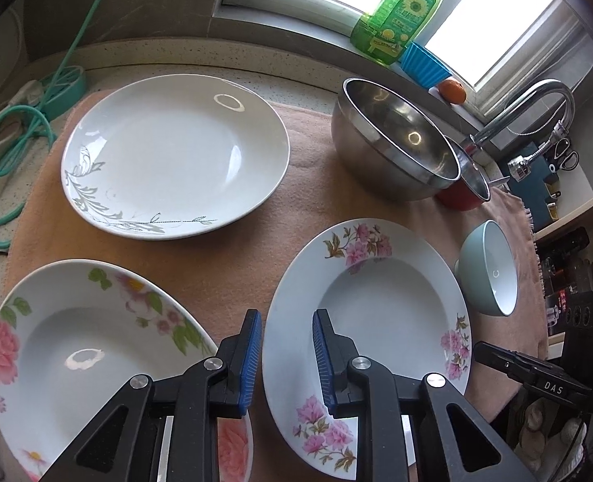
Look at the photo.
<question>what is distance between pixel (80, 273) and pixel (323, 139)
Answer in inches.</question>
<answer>9.8 inches</answer>
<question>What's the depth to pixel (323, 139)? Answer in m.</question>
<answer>0.253 metres</answer>
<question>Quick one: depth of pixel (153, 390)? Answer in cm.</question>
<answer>6.1 centimetres</answer>
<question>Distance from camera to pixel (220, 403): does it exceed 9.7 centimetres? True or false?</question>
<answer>False</answer>
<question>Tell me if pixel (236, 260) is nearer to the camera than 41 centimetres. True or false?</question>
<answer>True</answer>
